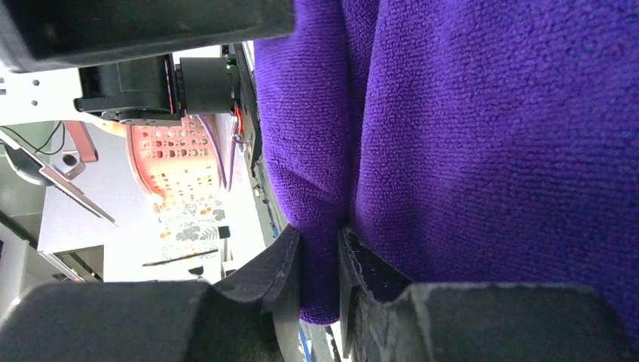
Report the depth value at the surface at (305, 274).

12.3cm

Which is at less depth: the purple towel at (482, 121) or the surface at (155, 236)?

the purple towel at (482, 121)

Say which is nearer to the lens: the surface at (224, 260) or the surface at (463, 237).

the surface at (463, 237)

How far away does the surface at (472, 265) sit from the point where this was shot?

8.1cm

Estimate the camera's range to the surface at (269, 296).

6.1cm

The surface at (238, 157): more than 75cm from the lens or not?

no

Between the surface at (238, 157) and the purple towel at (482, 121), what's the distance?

44.6cm

